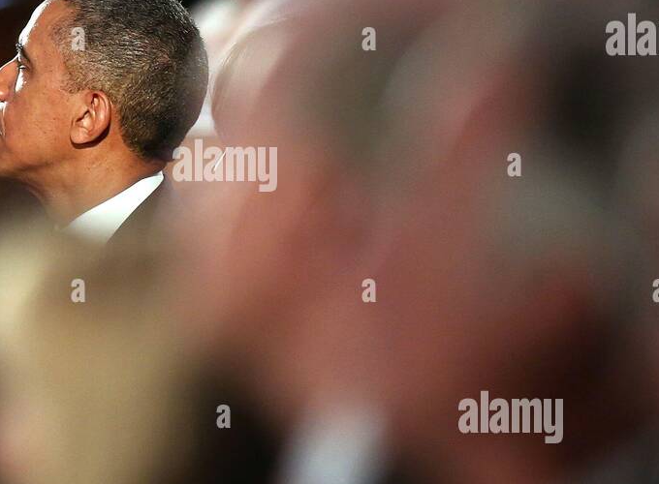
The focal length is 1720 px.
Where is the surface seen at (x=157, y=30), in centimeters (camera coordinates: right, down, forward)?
(-23, -29, 232)

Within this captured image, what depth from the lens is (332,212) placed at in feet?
9.62

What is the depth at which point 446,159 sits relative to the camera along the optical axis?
291cm

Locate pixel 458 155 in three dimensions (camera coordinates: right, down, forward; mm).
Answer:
(217, -146, 2917)

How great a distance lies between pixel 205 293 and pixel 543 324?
22.5 inches

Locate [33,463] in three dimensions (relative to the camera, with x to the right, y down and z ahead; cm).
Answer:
(-51, 38, 297)

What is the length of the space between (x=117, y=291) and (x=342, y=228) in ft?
1.34

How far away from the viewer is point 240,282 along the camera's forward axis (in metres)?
2.92

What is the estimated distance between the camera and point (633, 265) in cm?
287

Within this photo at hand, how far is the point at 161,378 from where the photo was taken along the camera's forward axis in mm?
2936

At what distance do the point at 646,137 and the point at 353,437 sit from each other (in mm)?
699

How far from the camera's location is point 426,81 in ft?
9.46

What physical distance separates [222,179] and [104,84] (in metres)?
0.62

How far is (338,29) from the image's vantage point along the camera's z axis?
2897mm

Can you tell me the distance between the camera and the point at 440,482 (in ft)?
9.66

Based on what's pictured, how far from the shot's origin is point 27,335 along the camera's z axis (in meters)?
2.98

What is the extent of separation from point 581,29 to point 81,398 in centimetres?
106

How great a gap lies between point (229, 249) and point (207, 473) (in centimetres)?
39
